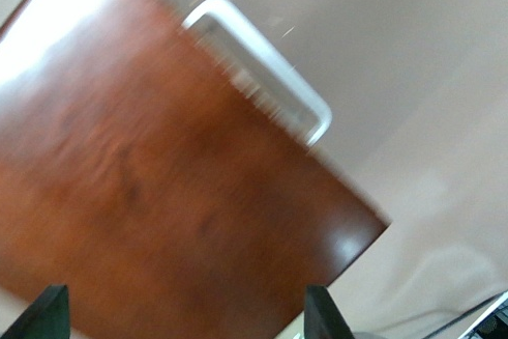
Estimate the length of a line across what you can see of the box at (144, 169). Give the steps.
Real span ≈ 24.5 cm
Opposite edges: (17, 298), (232, 82)
Span in pixels = √((232 − 17)² + (298 − 82)²) = 305 px
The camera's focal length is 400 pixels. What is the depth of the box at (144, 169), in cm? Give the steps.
Distance = focal length × real span / span in pixels = 400 × 24.5 / 305 = 32.1 cm
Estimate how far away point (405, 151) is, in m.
0.585
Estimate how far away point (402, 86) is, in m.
0.554
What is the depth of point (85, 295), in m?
0.334
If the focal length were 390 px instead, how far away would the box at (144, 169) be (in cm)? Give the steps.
Distance = focal length × real span / span in pixels = 390 × 24.5 / 305 = 31.3 cm
